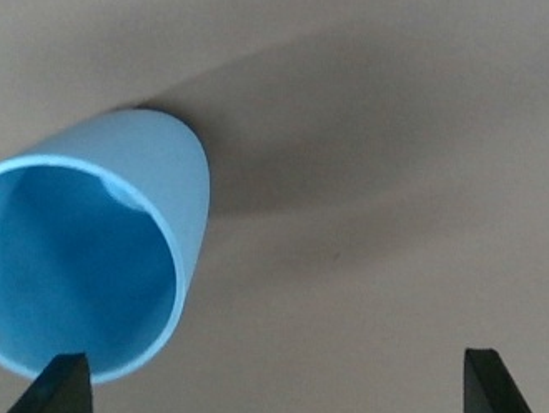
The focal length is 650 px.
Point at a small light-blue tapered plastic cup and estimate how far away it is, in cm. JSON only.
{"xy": [67, 247], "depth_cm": 27.7}
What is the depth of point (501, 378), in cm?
13.2
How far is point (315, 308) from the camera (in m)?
0.322
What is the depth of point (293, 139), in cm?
30.0
